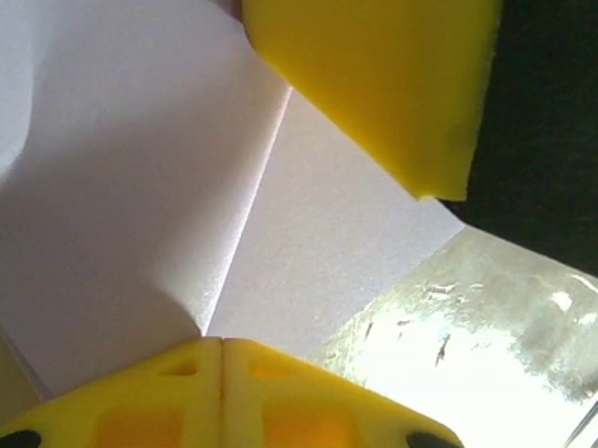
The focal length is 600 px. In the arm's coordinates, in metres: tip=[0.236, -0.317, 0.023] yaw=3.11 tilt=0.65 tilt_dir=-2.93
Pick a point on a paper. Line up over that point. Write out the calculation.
Paper: at (44, 61)
Where the gripper would land: (195, 345)
Error right in the picture ~ -0.022 m
Error up in the picture ~ 0.050 m
Picture right, in the arm's axes = (cos(yaw), sin(yaw)) = (cos(3.11), sin(3.11)) = (-1.000, 0.032)
Picture up, in the arm's axes = (-sin(yaw), cos(yaw)) = (-0.032, -1.000)
Move = error right * picture right + error up * picture up = -0.022 * (-1.000, 0.032) + 0.050 * (-0.032, -1.000) = (0.020, -0.051) m
New position = tip + move = (0.236, -0.317) + (0.020, -0.051) = (0.256, -0.368) m
Distance to move = sqrt(0.020**2 + (-0.051)**2) = 0.055 m
Lined up to begin with (within 0.02 m)? 0.055 >= 0.02, so no
